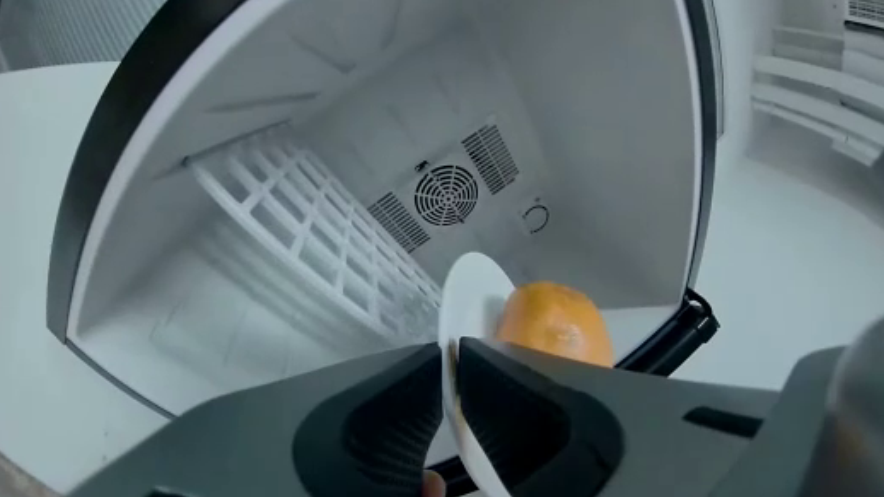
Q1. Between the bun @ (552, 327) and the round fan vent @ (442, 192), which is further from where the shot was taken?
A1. The round fan vent is further.

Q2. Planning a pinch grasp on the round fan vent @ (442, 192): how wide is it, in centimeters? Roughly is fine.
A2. 8 centimeters, roughly.

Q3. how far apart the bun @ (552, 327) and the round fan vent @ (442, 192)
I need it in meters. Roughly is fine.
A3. Approximately 0.21 meters.

